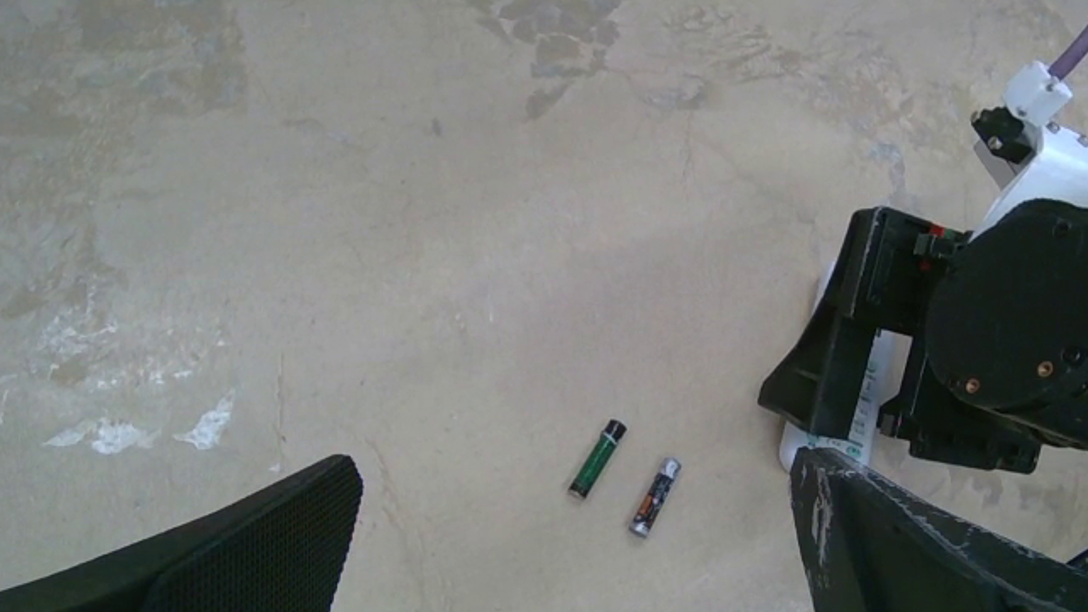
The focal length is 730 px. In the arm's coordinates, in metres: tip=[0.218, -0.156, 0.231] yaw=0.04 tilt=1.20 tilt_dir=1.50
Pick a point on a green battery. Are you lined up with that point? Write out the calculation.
Green battery: pixel (599, 456)
Where the gripper would land if lowered vertically: (478, 538)
Error right in the picture ≈ 0.056 m
Error up in the picture ≈ 0.040 m
Picture right, in the arm's axes = (cos(yaw), sin(yaw)) = (cos(0.04), sin(0.04)) = (0.999, 0.040)
Picture up, in the arm's axes = (-sin(yaw), cos(yaw)) = (-0.040, 0.999)
Move = error right · picture right + error up · picture up = 0.056 · (0.999, 0.040) + 0.040 · (-0.040, 0.999) = (0.054, 0.042) m
New position = tip + move = (0.218, -0.156) + (0.054, 0.042) = (0.272, -0.114) m
Distance to move = √(0.054² + 0.042²) = 0.068 m
Lined up (within 0.02 m)? 0.068 ≥ 0.02, so no
